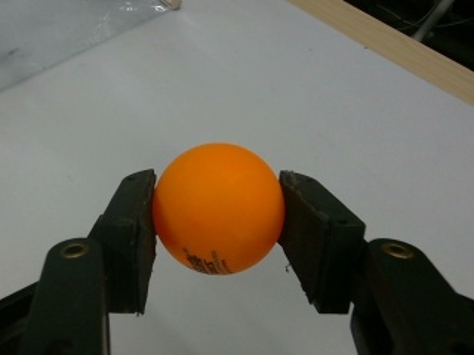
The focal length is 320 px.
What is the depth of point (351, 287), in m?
0.070
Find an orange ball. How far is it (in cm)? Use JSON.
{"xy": [218, 203], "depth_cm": 7.1}
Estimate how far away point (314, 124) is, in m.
0.261
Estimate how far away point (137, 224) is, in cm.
6.9
